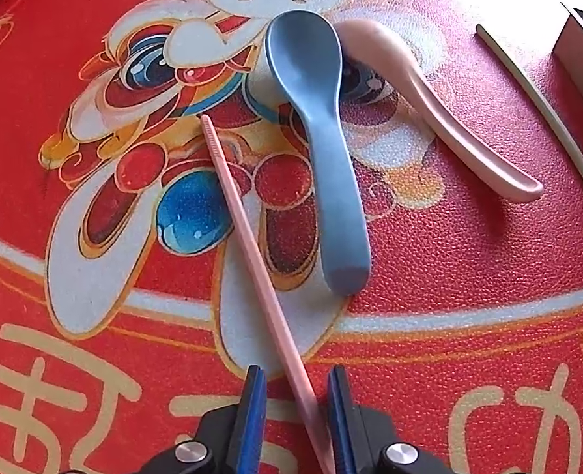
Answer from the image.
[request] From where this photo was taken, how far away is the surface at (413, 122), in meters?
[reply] 0.178 m
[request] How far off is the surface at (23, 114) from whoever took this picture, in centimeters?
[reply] 19.4 cm
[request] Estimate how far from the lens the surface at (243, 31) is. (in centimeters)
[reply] 21.5 cm
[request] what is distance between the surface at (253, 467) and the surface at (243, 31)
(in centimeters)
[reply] 22.1 cm
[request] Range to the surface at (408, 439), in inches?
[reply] 4.6 in
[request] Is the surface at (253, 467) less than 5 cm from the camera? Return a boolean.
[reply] false
